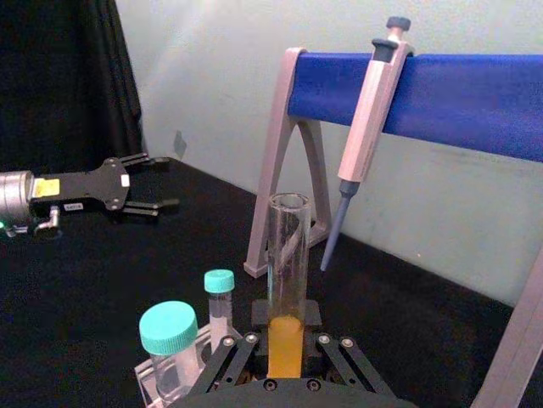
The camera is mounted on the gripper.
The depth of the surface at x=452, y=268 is 42.3 cm.
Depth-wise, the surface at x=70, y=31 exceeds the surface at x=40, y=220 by 48.1 cm.
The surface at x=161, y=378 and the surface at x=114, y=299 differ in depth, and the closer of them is the surface at x=161, y=378.
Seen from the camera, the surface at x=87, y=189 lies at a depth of 36.5 cm.
